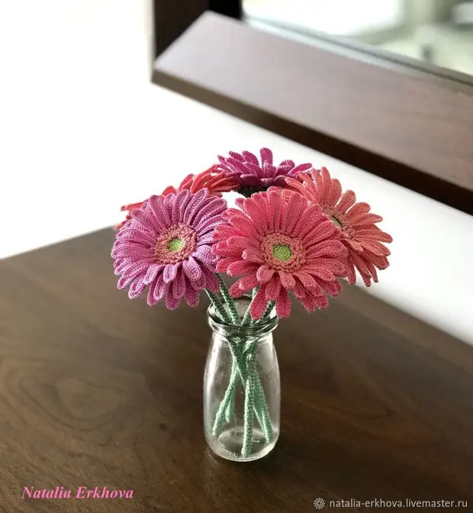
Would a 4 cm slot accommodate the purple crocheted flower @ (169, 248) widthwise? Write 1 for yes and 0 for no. 0
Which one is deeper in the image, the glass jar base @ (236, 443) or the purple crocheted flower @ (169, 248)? glass jar base
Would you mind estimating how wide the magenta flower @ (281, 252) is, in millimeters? 82
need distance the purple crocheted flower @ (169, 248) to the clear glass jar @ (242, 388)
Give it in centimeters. 16.2
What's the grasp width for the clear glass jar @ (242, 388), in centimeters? 5.7
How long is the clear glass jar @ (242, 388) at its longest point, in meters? 0.121
